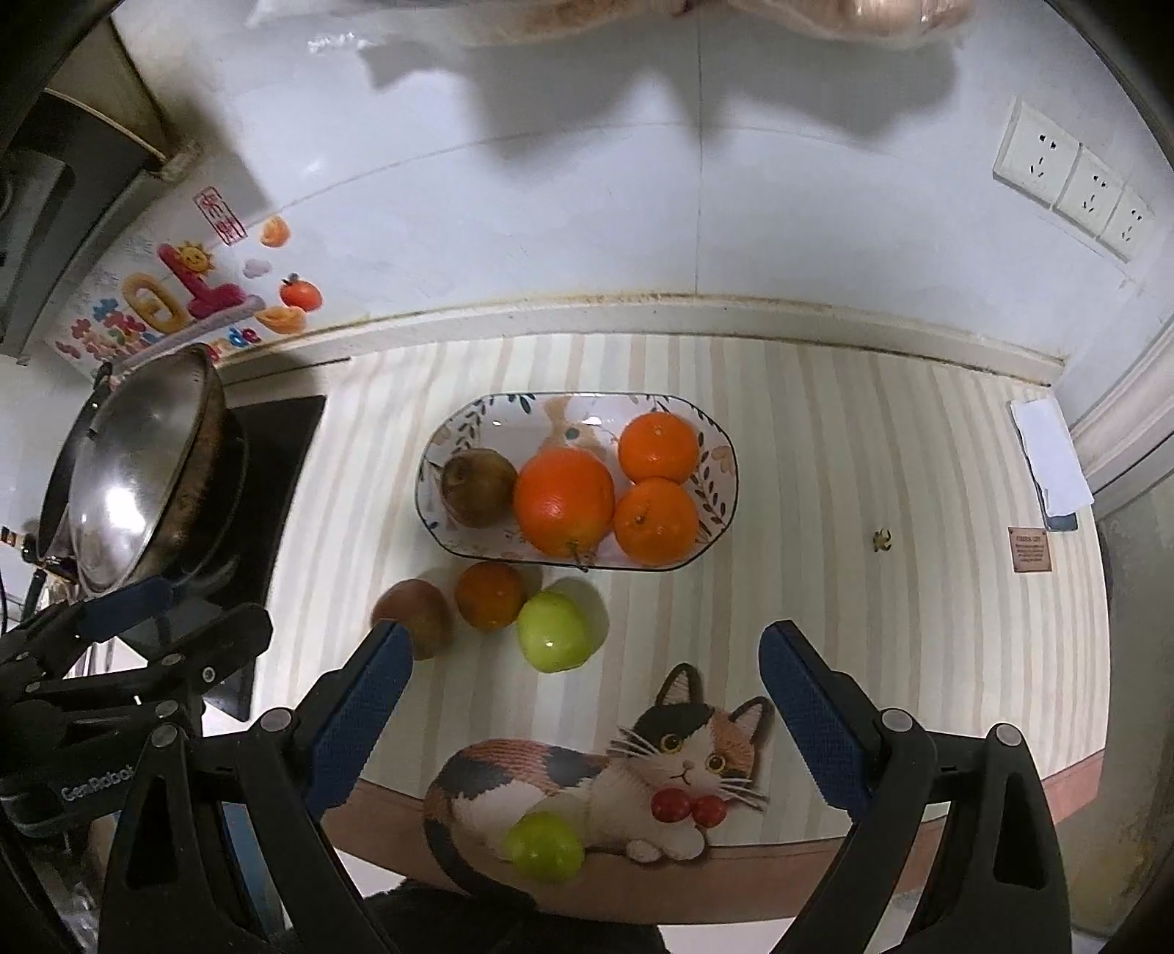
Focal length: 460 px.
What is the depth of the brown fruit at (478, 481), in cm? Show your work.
Actual size ≈ 6.5 cm
Endpoints: (478, 447), (478, 528)
Size in pixels = 528 − 447 = 81 px
Distance from the camera = focal length × actual size / size in pixels = 460 × 6.5 / 81 = 36.9 cm
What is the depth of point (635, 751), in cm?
30.7
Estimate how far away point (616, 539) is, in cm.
33.1
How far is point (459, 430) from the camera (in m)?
0.418
